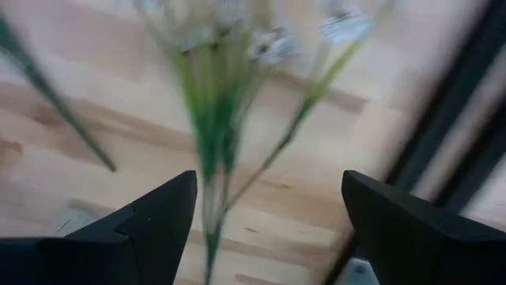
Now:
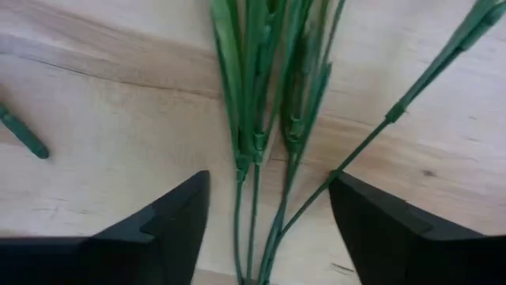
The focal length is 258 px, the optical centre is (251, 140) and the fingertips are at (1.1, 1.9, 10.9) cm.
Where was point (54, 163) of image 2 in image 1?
[118, 174]
